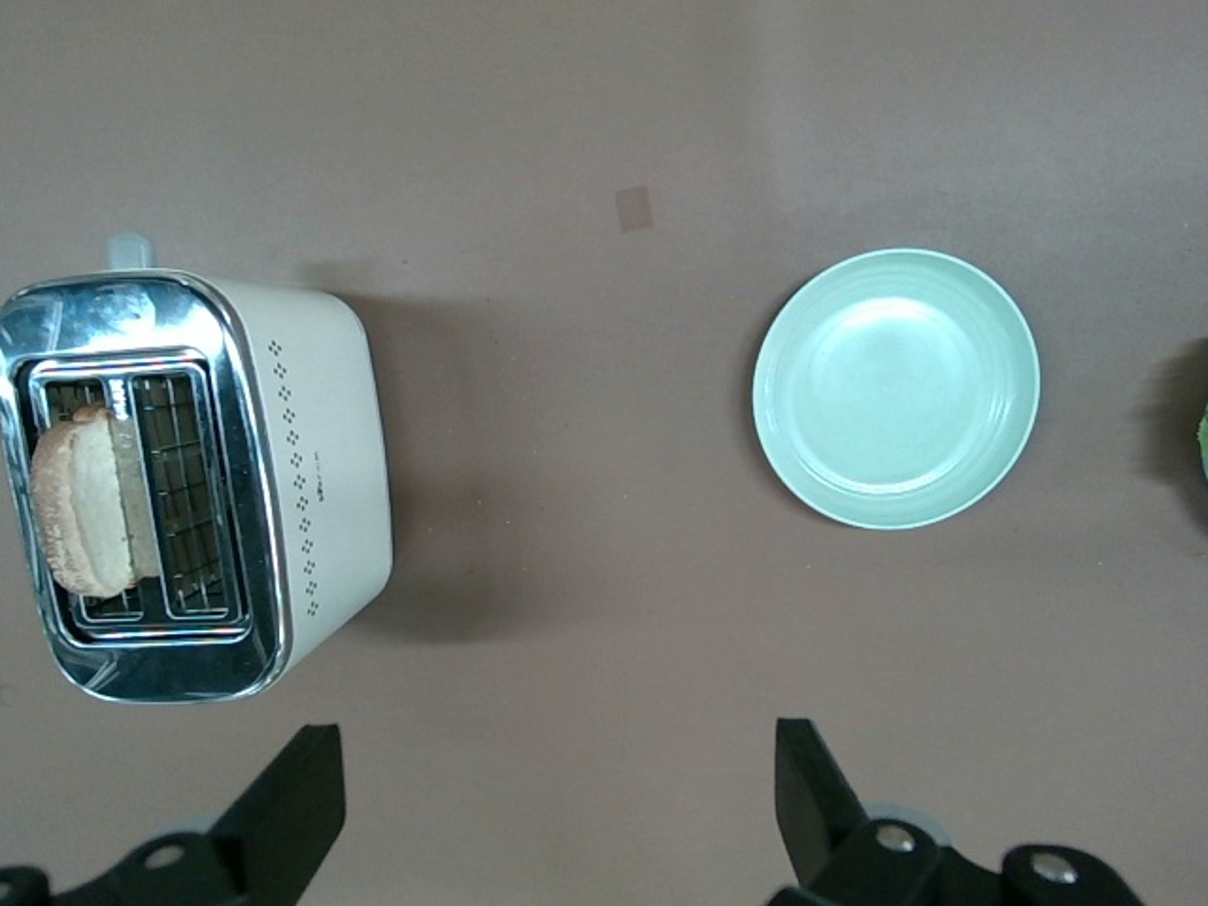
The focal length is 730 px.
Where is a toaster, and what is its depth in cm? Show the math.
Pixel: (240, 391)
Edge pixels: (169, 270), (226, 697)
Size in pixels = √((226 - 169)² + (697 - 270)²) = 431 px
True size ≈ 24.1 cm
Distance = focal length × true size / size in pixels = 730 × 24.1 / 431 = 40.8 cm
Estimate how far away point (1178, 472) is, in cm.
53.3
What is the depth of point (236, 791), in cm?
63.9
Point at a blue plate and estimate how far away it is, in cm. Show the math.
Pixel: (899, 367)
Edge pixels: (754, 388), (1039, 388)
Size in pixels = 1039 - 754 = 285 px
True size ≈ 20.1 cm
Distance = focal length × true size / size in pixels = 730 × 20.1 / 285 = 51.5 cm
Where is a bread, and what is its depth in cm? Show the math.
Pixel: (85, 476)
Edge pixels: (73, 419), (109, 597)
Size in pixels = √((109 - 73)² + (597 - 419)²) = 182 px
True size ≈ 9.7 cm
Distance = focal length × true size / size in pixels = 730 × 9.7 / 182 = 38.9 cm
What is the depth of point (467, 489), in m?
0.578
